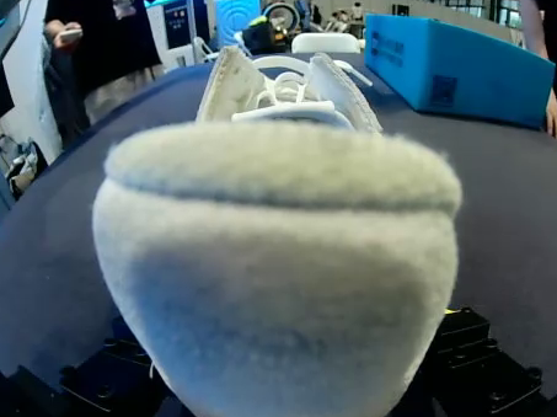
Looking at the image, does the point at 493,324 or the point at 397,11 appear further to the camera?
the point at 397,11

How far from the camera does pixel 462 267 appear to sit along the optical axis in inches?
5.24

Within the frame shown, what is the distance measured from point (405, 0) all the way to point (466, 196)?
6617 millimetres

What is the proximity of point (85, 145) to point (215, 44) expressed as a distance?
3.962 meters

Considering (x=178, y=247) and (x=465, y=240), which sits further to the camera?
(x=465, y=240)

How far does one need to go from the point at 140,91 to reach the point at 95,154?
1.312 ft

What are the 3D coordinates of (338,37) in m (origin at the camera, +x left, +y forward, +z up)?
(-0.348, 1.309, 1.053)

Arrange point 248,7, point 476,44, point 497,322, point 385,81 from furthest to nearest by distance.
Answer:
point 248,7 > point 385,81 > point 476,44 > point 497,322

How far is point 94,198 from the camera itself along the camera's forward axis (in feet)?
0.768

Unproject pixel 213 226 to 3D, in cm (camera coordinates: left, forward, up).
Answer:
(1.0, 3.9, -0.3)

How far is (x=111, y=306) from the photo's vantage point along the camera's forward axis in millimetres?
138

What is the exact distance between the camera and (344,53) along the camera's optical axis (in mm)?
724

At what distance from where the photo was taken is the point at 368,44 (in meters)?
0.508

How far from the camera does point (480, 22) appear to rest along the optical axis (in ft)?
11.437

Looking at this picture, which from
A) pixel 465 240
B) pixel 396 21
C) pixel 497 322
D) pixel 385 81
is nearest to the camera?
pixel 497 322

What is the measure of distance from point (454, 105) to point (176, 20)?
492.3cm

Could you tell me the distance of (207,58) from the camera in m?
3.014

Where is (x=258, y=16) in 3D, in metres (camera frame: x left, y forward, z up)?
(0.280, 2.360, 2.177)

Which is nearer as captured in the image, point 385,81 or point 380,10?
point 385,81

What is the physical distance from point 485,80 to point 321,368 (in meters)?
0.425

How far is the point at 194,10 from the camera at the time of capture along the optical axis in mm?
3396

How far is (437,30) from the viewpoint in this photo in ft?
0.745

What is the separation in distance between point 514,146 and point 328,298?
1.263 feet
